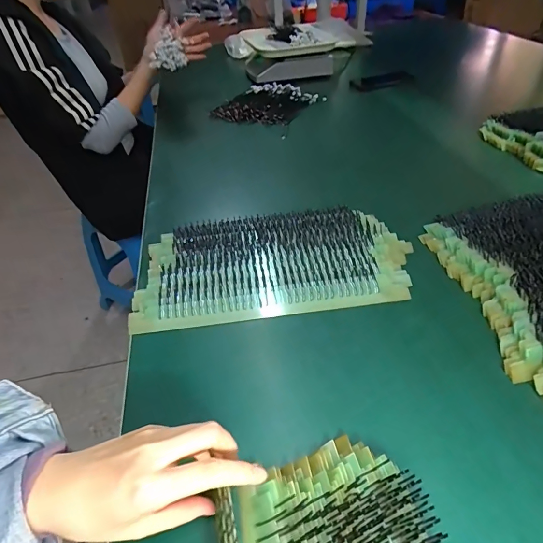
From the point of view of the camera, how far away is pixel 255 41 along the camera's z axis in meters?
1.193

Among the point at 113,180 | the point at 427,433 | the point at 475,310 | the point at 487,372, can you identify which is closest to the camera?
the point at 427,433

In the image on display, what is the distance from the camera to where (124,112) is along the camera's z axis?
886 millimetres

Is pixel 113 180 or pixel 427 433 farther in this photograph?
pixel 113 180

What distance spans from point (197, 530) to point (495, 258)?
0.404 m

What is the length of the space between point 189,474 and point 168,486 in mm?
14

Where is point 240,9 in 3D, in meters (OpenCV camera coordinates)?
(-0.158, -1.349, 1.946)

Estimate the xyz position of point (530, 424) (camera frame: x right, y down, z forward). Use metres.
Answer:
(0.222, 0.131, 0.323)

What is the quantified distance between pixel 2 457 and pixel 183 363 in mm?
172

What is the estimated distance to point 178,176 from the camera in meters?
0.890

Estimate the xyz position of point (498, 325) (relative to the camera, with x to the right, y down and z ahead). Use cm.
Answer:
(23.2, 5.5, 38.7)

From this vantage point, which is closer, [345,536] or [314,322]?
[345,536]

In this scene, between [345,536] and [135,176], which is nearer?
[345,536]

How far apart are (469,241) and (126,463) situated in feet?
1.424

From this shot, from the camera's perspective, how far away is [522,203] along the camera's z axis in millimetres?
518

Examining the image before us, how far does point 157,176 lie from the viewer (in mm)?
886

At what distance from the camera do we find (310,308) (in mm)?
430

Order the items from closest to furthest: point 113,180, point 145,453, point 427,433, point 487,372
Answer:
point 145,453
point 427,433
point 487,372
point 113,180

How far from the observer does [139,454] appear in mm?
240

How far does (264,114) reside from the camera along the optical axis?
0.864 metres

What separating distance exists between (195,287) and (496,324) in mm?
328

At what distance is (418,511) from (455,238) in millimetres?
333

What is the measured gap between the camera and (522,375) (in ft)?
1.138
